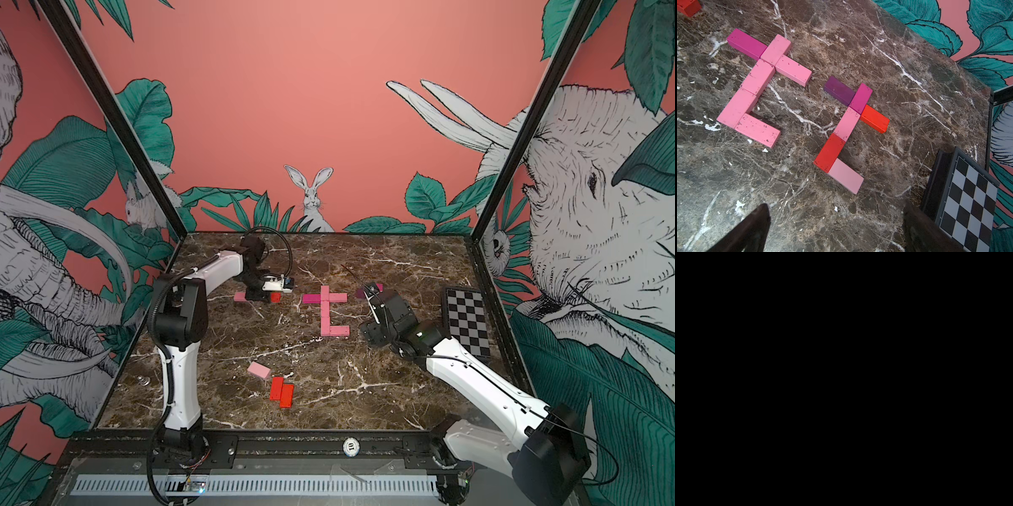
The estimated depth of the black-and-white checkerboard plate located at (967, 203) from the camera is 0.287 m.
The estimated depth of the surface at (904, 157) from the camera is 0.311 m.
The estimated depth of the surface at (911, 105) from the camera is 0.353 m.
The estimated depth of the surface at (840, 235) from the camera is 0.231 m.
